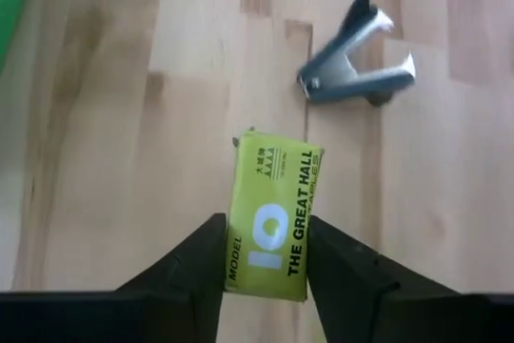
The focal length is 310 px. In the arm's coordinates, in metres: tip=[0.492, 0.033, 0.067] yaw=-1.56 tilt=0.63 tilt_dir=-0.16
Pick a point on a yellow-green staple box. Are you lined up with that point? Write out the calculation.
Yellow-green staple box: pixel (272, 214)
Going straight down, the gripper lands at: (265, 228)
Gap right in the picture ≈ -0.002 m
Gap up in the picture ≈ 0.002 m
Picture right, in the arm's axes = (cos(yaw), sin(yaw)) = (cos(-1.56), sin(-1.56)) = (0.011, -1.000)
Picture up, in the arm's axes = (-sin(yaw), cos(yaw)) = (1.000, 0.011)
Move = gap right × picture right + gap up × picture up = -0.002 × (0.011, -1.000) + 0.002 × (1.000, 0.011) = (0.002, 0.002) m
Target = tip + move = (0.492, 0.033) + (0.002, 0.002) = (0.494, 0.035) m
Distance to move = √(0.002² + 0.002²) = 0.003 m
Lined up (within 0.02 m)? 0.003 < 0.02, so yes
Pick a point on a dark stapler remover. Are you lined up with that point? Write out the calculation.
Dark stapler remover: pixel (334, 74)
Going straight down, the gripper lands at: (265, 228)
Gap right in the picture ≈ 0.048 m
Gap up in the picture ≈ 0.088 m
Picture right, in the arm's axes = (cos(yaw), sin(yaw)) = (cos(-1.56), sin(-1.56)) = (0.011, -1.000)
Picture up, in the arm's axes = (-sin(yaw), cos(yaw)) = (1.000, 0.011)
Move = gap right × picture right + gap up × picture up = 0.048 × (0.011, -1.000) + 0.088 × (1.000, 0.011) = (0.089, -0.047) m
Target = tip + move = (0.492, 0.033) + (0.089, -0.047) = (0.581, -0.014) m
Distance to move = √(0.089² + (-0.047)²) = 0.101 m
Lined up (within 0.02 m)? 0.101 ≥ 0.02, so no
